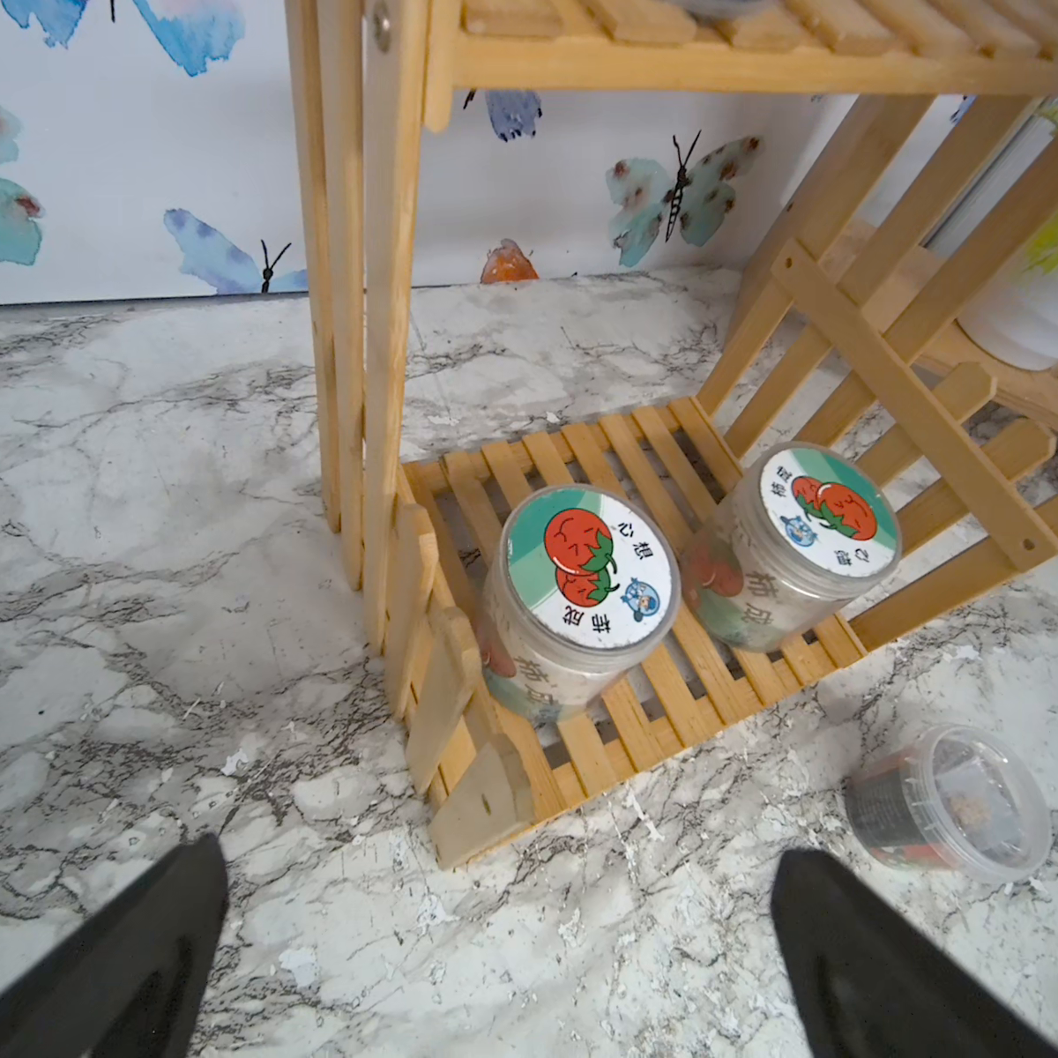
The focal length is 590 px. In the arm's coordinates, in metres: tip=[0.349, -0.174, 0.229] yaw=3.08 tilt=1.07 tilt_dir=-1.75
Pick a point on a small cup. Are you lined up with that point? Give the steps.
Small cup: pixel (944, 806)
Spot straight below the gripper: (400, 934)
Offset right in the picture ≈ 0.259 m
Offset up in the picture ≈ 0.050 m
Picture right, in the arm's axes = (cos(yaw), sin(yaw)) = (cos(3.08), sin(3.08)) = (-0.998, 0.062)
Picture up, in the arm's axes = (-sin(yaw), cos(yaw)) = (-0.062, -0.998)
Move = offset right × picture right + offset up × picture up = 0.259 × (-0.998, 0.062) + 0.050 × (-0.062, -0.998) = (-0.262, -0.034) m
Goal = tip + move = (0.349, -0.174) + (-0.262, -0.034) = (0.087, -0.208) m
Distance to move = √((-0.262)² + (-0.034)²) = 0.264 m
Lined up (within 0.02 m)? 0.264 ≥ 0.02, so no
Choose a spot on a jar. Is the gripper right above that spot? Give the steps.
Jar: pixel (798, 545)
Spot straight below the gripper: (400, 934)
Offset right in the picture ≈ 0.169 m
Offset up in the picture ≈ 0.146 m
Picture right, in the arm's axes = (cos(yaw), sin(yaw)) = (cos(3.08), sin(3.08)) = (-0.998, 0.062)
Picture up, in the arm's axes = (-sin(yaw), cos(yaw)) = (-0.062, -0.998)
Move = offset right × picture right + offset up × picture up = 0.169 × (-0.998, 0.062) + 0.146 × (-0.062, -0.998) = (-0.178, -0.135) m
Goal = tip + move = (0.349, -0.174) + (-0.178, -0.135) = (0.171, -0.309) m
Distance to move = √((-0.178)² + (-0.135)²) = 0.223 m
Lined up (within 0.02 m)? 0.223 ≥ 0.02, so no
